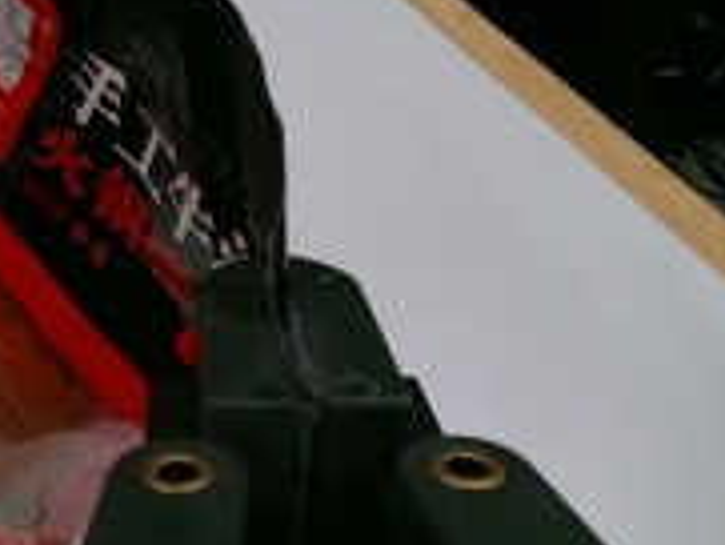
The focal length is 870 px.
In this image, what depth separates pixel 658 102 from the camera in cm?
177.8

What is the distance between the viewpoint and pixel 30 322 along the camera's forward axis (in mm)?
126

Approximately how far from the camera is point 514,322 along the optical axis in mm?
381

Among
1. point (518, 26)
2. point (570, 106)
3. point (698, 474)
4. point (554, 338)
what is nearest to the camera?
point (698, 474)

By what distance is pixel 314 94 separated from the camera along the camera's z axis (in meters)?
0.463

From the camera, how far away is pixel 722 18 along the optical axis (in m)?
1.794

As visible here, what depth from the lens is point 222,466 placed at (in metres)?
0.068

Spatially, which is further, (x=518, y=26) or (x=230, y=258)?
(x=518, y=26)

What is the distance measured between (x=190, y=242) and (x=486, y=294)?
0.294 metres

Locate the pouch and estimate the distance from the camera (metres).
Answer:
(34, 190), 0.114 metres

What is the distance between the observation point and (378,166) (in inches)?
17.04

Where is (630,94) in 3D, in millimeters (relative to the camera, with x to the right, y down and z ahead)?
(473, -323, 1689)

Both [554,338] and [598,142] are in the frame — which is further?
[598,142]

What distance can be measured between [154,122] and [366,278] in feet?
0.905

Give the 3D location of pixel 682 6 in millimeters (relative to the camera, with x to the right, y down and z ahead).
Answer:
(528, -450, 1588)

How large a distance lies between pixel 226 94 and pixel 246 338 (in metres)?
0.027

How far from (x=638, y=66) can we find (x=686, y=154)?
0.319 m

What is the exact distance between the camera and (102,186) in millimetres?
108
